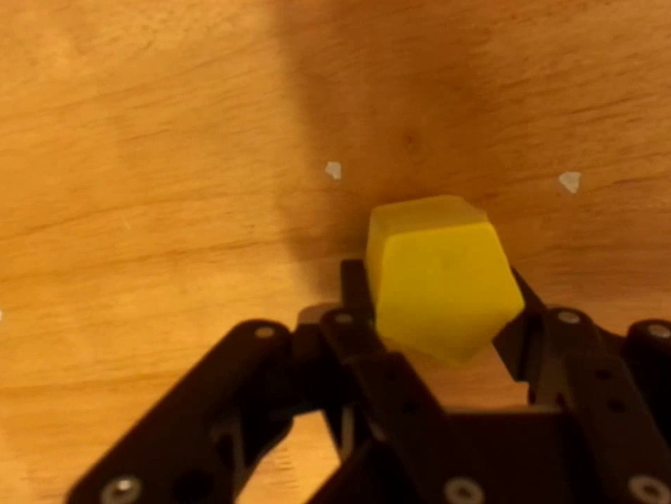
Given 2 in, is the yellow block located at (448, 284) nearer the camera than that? nope
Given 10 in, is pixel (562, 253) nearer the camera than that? yep
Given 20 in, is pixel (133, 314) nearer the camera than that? yep
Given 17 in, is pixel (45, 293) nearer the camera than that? yep
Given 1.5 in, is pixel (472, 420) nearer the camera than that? nope
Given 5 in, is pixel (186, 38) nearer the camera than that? nope
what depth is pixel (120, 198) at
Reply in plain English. The distance between the lens and pixel (120, 198) is 7.3 in.
